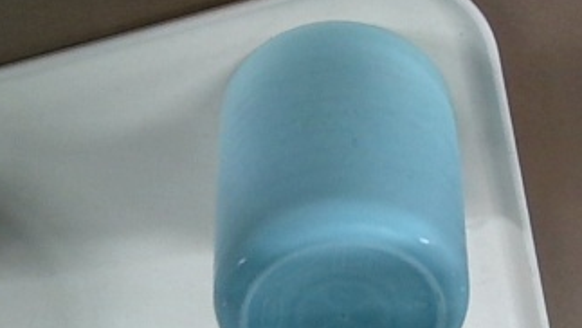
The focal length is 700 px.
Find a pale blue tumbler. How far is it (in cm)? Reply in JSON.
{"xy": [343, 269], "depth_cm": 14.1}
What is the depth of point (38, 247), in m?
0.239
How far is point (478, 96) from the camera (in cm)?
22.5
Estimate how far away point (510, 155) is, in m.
0.234
